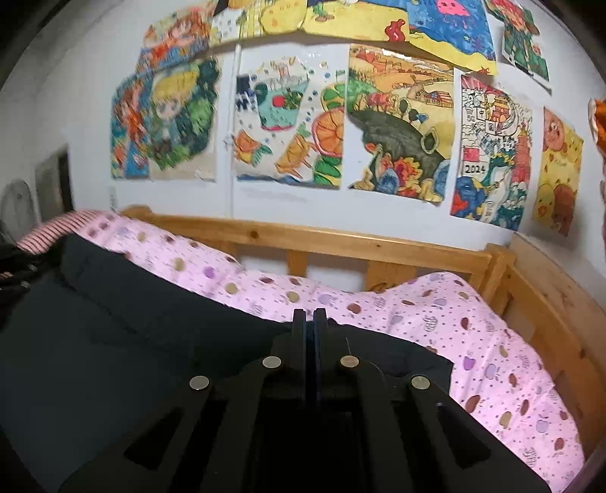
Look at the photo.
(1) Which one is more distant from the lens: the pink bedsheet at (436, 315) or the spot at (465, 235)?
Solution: the spot at (465, 235)
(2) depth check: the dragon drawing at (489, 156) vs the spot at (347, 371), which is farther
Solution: the dragon drawing at (489, 156)
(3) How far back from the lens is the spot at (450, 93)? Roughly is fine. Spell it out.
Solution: thirty-six centimetres
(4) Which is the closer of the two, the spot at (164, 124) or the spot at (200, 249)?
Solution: the spot at (200, 249)
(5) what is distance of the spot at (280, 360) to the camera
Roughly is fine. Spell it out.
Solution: seven centimetres
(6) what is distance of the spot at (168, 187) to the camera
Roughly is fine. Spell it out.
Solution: fifty-nine centimetres
